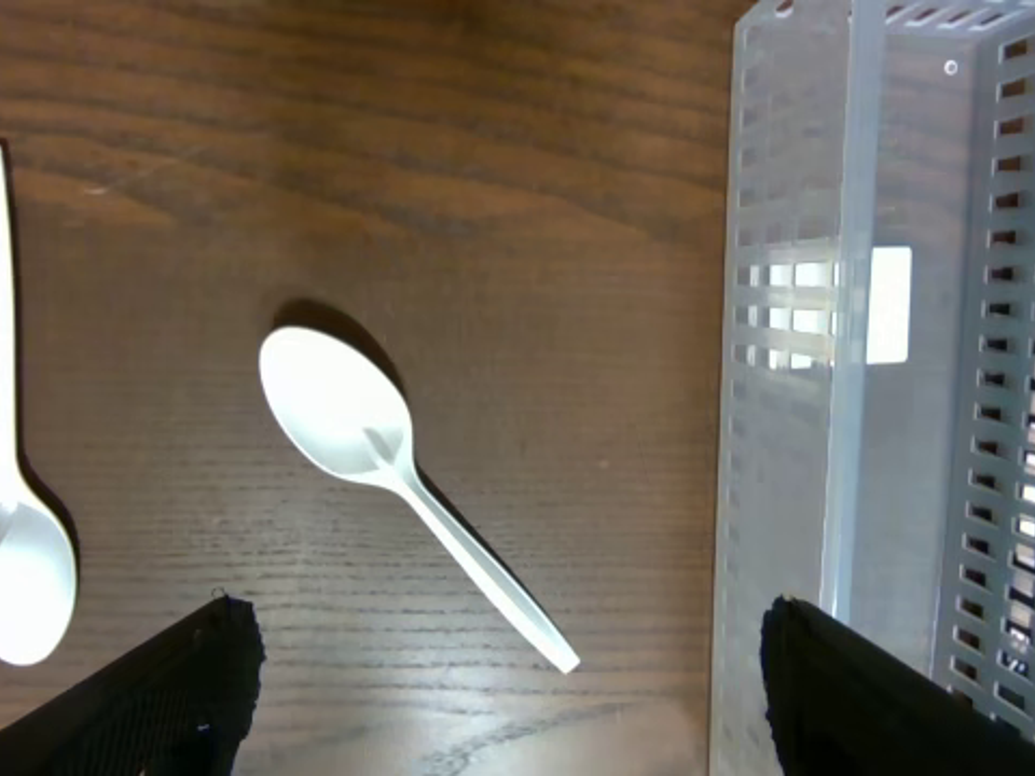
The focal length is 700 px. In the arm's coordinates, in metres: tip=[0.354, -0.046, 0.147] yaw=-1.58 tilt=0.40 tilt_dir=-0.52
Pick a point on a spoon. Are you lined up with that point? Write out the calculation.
Spoon: pixel (337, 406)
Spot straight below the gripper: (412, 437)
Offset right in the image: about -0.025 m
Offset up in the image: about 0.012 m
Image right, in the arm's axes = (cos(yaw), sin(yaw)) = (cos(-1.58), sin(-1.58)) = (-0.009, -1.000)
Image up, in the arm's axes = (-sin(yaw), cos(yaw)) = (1.000, -0.009)
Move = offset right * image right + offset up * image up = -0.025 * (-0.009, -1.000) + 0.012 * (1.000, -0.009) = (0.012, 0.025) m
Goal = tip + move = (0.354, -0.046) + (0.012, 0.025) = (0.366, -0.021) m
Distance to move = sqrt(0.012^2 + 0.025^2) = 0.028 m
Lined up (within 0.02 m)? 0.028 >= 0.02, so no
